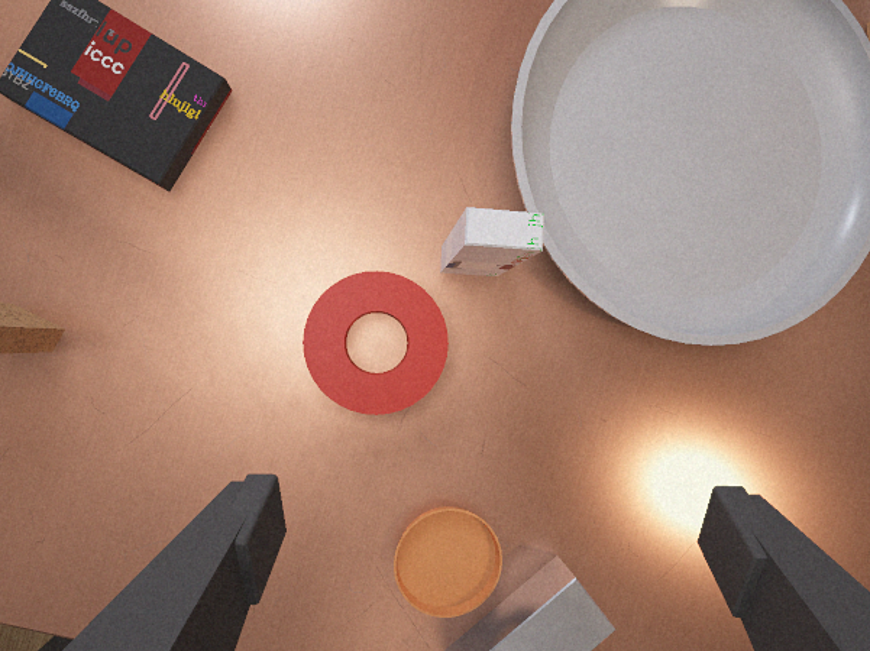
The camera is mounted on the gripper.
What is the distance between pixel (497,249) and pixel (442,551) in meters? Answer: 0.170 meters.
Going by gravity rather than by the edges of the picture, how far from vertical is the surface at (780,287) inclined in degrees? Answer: 56 degrees.
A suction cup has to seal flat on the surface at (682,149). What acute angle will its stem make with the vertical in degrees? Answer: 0 degrees.
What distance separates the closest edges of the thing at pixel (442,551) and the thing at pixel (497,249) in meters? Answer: 0.124 meters.
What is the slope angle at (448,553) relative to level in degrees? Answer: 0 degrees.
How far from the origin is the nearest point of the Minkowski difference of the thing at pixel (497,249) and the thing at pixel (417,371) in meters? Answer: 0.015 meters.
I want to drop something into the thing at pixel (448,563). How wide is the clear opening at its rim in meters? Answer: 0.055 meters.
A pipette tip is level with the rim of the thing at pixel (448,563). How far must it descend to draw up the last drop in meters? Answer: 0.007 meters.
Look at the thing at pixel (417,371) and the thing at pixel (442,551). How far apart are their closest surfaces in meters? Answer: 0.057 meters.
